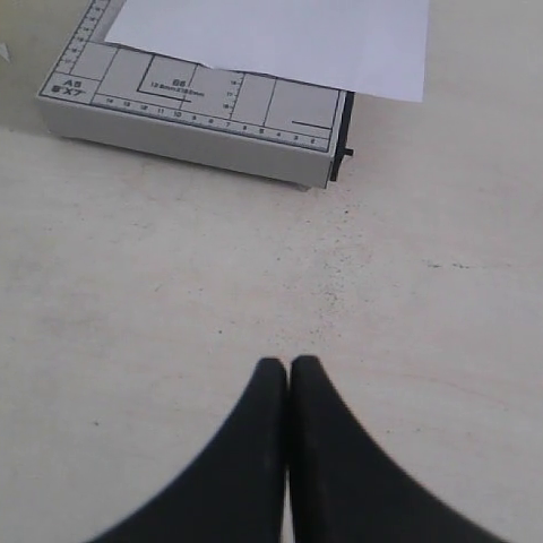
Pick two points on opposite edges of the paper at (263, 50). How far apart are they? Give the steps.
Actual size ≈ 18.4 cm
Endpoints: (144, 50), (424, 50)
Size in the image = 424 - 144 = 280 px
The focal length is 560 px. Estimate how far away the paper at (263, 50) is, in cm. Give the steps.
Distance from the camera = focal length · actual size / size in the image = 560 · 18.4 / 280 = 36.8 cm
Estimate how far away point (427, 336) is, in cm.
30.9
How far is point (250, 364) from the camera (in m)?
0.293
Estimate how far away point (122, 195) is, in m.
0.342
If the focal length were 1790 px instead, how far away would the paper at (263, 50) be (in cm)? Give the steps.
Distance from the camera = focal length · actual size / size in the image = 1790 · 18.4 / 280 = 117.6 cm
